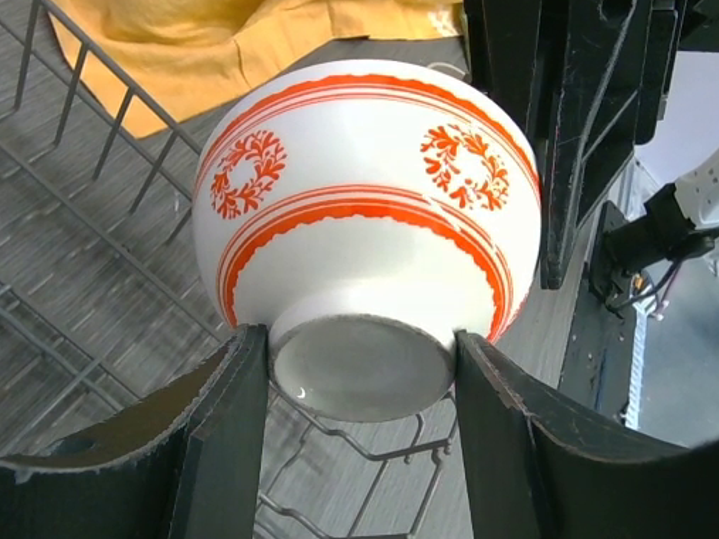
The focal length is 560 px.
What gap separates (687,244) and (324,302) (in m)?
0.653

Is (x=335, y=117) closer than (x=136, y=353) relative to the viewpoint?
Yes

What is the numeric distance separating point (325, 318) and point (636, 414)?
23.74 inches

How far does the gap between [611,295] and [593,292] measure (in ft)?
0.103

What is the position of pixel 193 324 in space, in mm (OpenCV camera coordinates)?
(-105, 35, 354)

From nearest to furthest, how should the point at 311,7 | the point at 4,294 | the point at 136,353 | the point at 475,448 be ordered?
the point at 475,448 → the point at 4,294 → the point at 136,353 → the point at 311,7

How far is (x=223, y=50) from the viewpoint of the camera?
0.441m

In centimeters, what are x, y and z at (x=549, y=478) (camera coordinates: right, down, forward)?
(2.5, 2.8, 7.2)

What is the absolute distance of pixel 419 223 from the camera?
13.1 cm

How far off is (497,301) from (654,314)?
699 mm

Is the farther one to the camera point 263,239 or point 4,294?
point 4,294

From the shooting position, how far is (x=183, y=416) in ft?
0.287

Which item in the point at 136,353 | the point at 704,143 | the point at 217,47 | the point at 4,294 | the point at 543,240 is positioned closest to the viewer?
the point at 543,240

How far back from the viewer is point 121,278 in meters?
0.338

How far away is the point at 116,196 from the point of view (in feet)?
1.177

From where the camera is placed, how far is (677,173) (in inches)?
37.11

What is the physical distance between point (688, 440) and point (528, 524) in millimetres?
717

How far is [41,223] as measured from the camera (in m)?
0.324

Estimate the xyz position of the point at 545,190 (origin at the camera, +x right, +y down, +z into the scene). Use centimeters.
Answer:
(5.5, -2.3, 16.4)

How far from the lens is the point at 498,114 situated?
0.487 feet

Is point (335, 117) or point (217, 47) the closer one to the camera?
point (335, 117)

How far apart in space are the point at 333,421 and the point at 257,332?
262mm

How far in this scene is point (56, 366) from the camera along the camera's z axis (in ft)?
0.974
